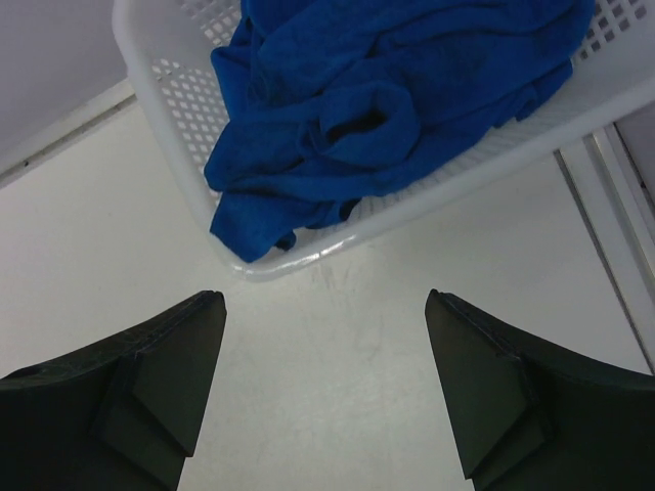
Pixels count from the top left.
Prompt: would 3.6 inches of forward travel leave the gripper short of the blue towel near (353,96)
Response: yes

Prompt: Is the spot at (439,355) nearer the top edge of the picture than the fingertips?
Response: no

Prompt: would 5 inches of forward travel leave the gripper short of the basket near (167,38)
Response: yes

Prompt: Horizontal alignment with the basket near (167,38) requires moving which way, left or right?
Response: left

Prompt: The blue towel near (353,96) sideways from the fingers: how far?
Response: right by 2.3 centimeters

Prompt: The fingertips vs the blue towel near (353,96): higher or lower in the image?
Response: lower

